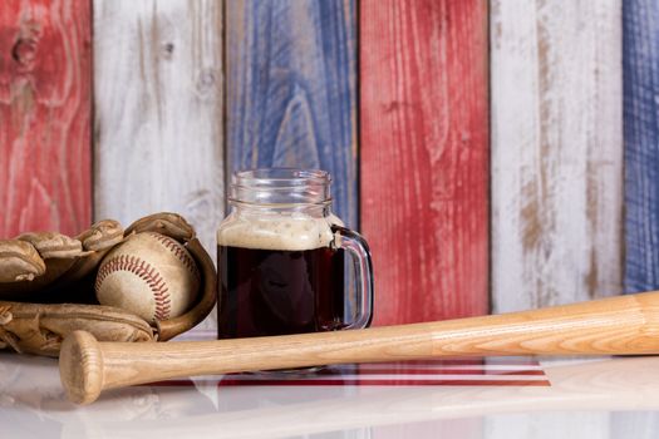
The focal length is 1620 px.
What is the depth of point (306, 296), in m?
1.081
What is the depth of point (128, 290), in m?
1.099
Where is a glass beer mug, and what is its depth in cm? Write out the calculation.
Position in the image: (289, 259)
Edges: (256, 169), (315, 331)
Size in the image = sqrt((315 - 256)^2 + (331 - 169)^2) = 172 px
Physical size: about 11.5 cm
Distance = focal length * physical size / size in the image = 1620 * 11.5 / 172 = 108.3 cm
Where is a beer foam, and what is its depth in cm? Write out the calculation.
Position in the image: (278, 232)
Edges: (217, 233), (342, 225)
Size in the image = sqrt((342 - 217)^2 + (233 - 225)^2) = 125 px
Physical size: about 8.3 cm
Distance = focal length * physical size / size in the image = 1620 * 8.3 / 125 = 107.6 cm
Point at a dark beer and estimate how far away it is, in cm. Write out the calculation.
Position in the image: (279, 291)
Edges: (220, 294), (343, 287)
Size in the image = sqrt((343 - 220)^2 + (294 - 287)^2) = 123 px
Physical size: about 8.2 cm
Distance = focal length * physical size / size in the image = 1620 * 8.2 / 123 = 108.0 cm
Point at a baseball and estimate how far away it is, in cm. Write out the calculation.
Position in the image: (148, 277)
Edges: (97, 275), (198, 281)
Size in the image = sqrt((198 - 97)^2 + (281 - 275)^2) = 101 px
Physical size: about 7.0 cm
Distance = focal length * physical size / size in the image = 1620 * 7.0 / 101 = 112.3 cm
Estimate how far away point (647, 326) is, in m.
1.095
